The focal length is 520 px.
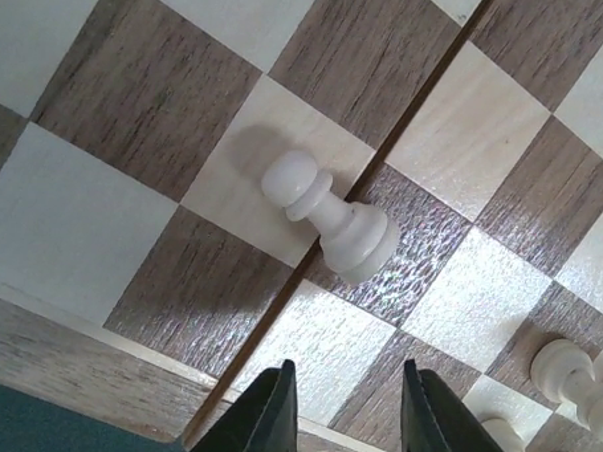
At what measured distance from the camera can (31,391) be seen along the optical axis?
0.112 m

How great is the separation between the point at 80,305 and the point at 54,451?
6.0 centimetres

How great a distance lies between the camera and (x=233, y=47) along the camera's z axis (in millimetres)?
98

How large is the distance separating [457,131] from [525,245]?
35 mm

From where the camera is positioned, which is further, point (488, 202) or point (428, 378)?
point (488, 202)

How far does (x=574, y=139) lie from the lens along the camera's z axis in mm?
116

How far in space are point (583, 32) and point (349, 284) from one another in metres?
0.076

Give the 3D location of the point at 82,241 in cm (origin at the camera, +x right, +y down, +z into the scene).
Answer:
(-4.2, 0.3, 10.5)

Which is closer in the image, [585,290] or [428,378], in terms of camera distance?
[428,378]

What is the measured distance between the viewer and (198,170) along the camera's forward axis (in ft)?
0.341

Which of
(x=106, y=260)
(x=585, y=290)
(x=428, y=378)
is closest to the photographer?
(x=428, y=378)

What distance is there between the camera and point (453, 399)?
0.247 feet

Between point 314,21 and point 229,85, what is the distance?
2.0cm

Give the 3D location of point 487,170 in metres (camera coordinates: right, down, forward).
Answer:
(0.042, -0.013, 0.114)

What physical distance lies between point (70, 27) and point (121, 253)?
4.3 cm

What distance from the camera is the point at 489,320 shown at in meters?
0.128

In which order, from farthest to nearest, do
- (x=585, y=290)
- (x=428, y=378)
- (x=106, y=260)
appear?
(x=585, y=290) → (x=106, y=260) → (x=428, y=378)

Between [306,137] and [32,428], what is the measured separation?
0.106 m

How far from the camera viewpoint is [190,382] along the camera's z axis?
118 millimetres

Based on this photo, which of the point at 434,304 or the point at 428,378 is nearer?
the point at 428,378

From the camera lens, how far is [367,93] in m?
0.104

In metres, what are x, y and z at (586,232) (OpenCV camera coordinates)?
(0.072, 0.002, 0.125)

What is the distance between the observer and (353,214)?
4.23 inches
